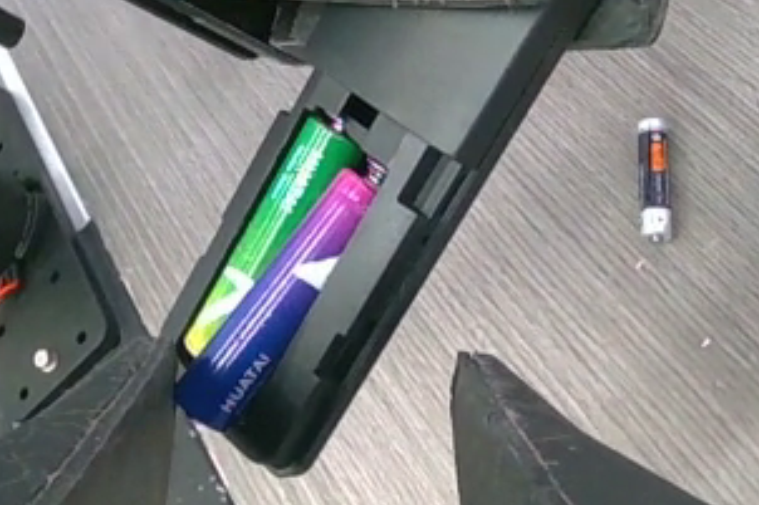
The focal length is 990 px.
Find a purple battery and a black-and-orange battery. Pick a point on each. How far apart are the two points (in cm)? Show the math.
Purple battery: at (252, 342), depth ~ 14.6 cm
Black-and-orange battery: at (654, 134), depth ~ 32.9 cm
Offset across the image ~ 13.1 cm
Depth offset = 32.9 - 14.6 = 18.3 cm
Straight-line distance = sqrt(offset across the image**2 + depth offset**2) = sqrt(13.1**2 + 18.3**2) = 22.5 cm
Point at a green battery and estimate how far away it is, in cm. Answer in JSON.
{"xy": [317, 154], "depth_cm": 14.7}
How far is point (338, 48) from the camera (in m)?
0.148
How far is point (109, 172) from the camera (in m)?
0.483
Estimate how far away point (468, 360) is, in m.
0.142
